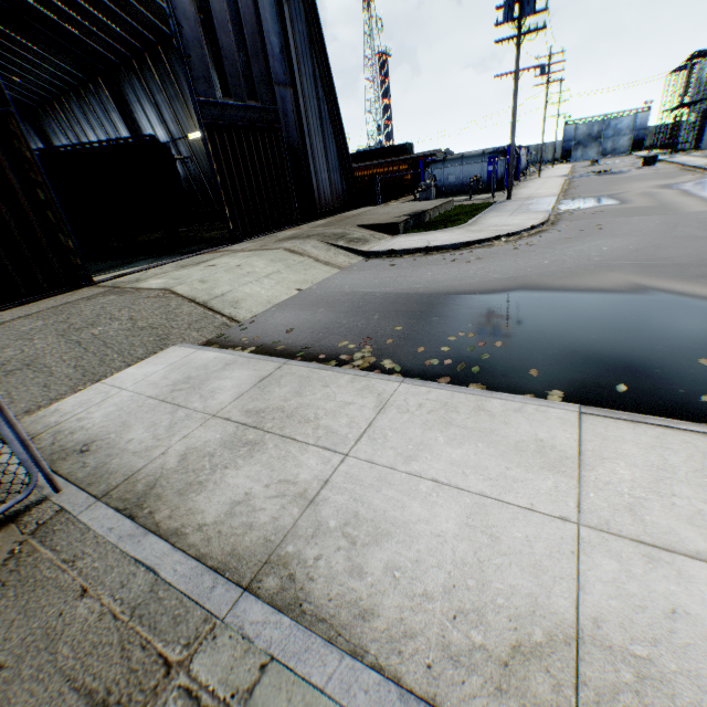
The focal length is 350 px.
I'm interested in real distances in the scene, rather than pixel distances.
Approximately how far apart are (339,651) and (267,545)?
0.88m

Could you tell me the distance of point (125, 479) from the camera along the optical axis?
341 centimetres

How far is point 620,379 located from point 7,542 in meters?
6.22

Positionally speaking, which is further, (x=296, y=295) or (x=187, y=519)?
(x=296, y=295)

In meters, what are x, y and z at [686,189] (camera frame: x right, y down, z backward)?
(15.41, -7.59, -16.36)

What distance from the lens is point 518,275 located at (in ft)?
26.7

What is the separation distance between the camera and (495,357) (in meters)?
4.96

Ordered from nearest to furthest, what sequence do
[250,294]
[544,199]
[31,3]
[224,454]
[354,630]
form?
[354,630] < [224,454] < [250,294] < [544,199] < [31,3]

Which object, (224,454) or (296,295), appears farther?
(296,295)

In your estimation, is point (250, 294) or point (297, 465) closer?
point (297, 465)

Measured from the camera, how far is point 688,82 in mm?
36312

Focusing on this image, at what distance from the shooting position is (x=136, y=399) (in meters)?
4.84

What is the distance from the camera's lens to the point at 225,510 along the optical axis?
291 centimetres

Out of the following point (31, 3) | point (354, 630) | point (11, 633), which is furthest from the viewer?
point (31, 3)

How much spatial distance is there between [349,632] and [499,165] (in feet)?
103

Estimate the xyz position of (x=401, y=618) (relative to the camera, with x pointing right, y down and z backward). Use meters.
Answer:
(0.28, 1.53, -2.04)

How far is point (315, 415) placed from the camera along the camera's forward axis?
3.94 m

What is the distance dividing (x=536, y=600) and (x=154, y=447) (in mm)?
3683

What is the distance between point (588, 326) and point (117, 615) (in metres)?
6.37

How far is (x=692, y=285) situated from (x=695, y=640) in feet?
22.3

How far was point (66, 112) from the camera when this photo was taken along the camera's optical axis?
96.5 feet

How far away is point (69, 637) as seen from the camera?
219 centimetres

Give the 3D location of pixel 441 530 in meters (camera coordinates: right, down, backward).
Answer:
(0.62, 1.25, -2.50)
